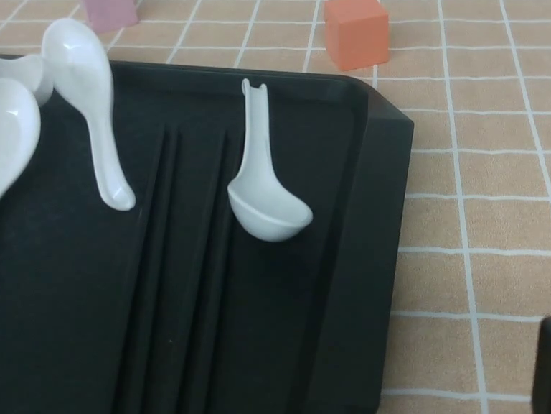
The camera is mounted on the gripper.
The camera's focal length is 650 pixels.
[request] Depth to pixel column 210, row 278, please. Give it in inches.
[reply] 12.2
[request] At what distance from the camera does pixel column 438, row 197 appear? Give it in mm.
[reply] 337
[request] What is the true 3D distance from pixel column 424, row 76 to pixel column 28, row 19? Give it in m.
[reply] 0.305
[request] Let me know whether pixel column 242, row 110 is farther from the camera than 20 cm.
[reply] yes
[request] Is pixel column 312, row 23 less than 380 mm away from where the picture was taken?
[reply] no
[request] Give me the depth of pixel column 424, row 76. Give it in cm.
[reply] 42.1
